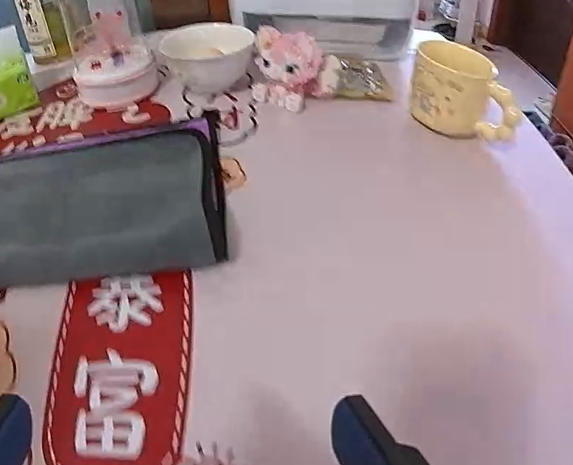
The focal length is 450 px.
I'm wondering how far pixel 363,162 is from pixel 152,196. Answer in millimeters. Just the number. 200
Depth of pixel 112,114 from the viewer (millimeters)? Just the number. 475
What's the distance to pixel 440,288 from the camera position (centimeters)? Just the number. 32.1
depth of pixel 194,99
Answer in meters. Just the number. 0.496
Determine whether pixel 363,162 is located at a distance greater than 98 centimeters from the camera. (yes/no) no
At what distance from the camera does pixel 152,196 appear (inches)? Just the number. 13.9
